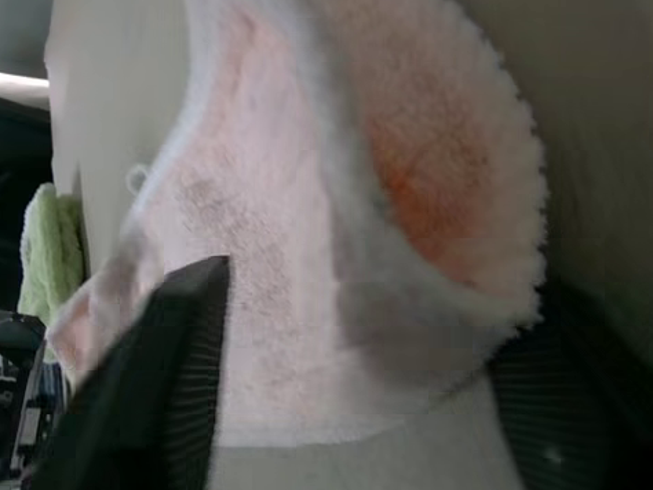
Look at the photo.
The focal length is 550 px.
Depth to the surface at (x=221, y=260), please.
The surface at (x=221, y=260) has a depth from the camera of 87 mm.
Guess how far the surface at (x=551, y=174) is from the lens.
From the viewpoint of this photo, the surface at (x=551, y=174) is 81 mm away.
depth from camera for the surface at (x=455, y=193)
The surface at (x=455, y=193) has a depth from the camera of 84 mm.
